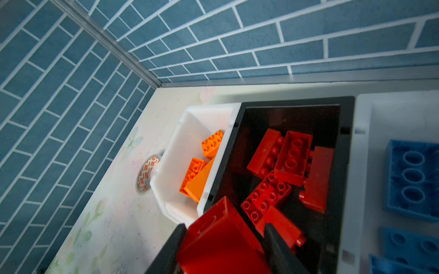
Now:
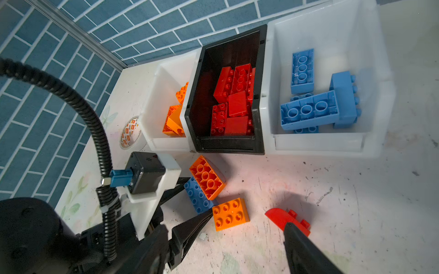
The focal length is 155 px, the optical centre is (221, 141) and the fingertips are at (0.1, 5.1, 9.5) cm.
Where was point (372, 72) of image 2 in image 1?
out of view
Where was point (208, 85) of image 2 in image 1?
[243, 153]
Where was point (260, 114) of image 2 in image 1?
out of view
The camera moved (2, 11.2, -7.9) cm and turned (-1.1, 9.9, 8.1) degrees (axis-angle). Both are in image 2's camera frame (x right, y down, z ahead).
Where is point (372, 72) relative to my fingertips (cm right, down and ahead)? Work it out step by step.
Match in image 1: out of view, so can't triangulate
Depth ≈ 15.9 cm
Right of the camera ≈ 15.6 cm
Down from the camera ≈ -6.7 cm
From the fingertips = (right, down, depth) - fingertips = (15.6, -6.7, 15.9) - (0.1, 5.1, 9.5) = (15.5, -11.8, 6.4) cm
Would closing now pinch that exact spot? no
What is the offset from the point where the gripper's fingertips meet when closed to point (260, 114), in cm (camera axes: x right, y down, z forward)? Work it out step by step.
Match in image 1: out of view, so can't triangulate
Depth ≈ 19.6 cm
Right of the camera ≈ 5.0 cm
Down from the camera ≈ -3.2 cm
From the fingertips = (right, down, depth) - fingertips = (5.0, -3.2, 19.6) - (0.1, 5.1, 9.5) = (4.9, -8.3, 10.1) cm
Would closing now pinch that exact spot? no
